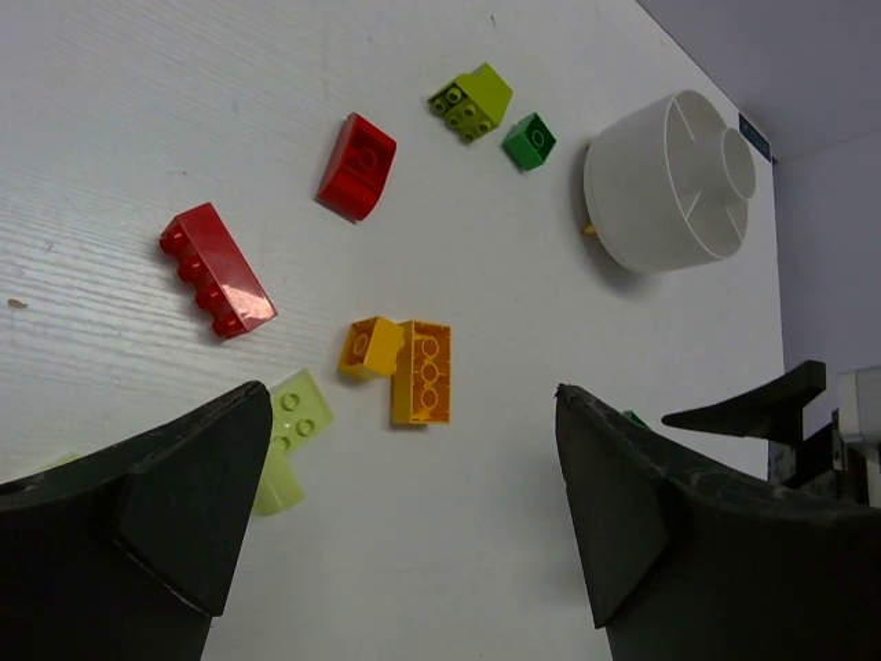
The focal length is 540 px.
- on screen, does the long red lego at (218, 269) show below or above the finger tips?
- Above.
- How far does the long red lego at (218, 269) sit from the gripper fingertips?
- 15.3 cm.
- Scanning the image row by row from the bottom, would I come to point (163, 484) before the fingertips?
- Yes.
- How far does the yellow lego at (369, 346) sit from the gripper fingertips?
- 16.0 cm.
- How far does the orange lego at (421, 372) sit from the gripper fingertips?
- 18.7 cm.
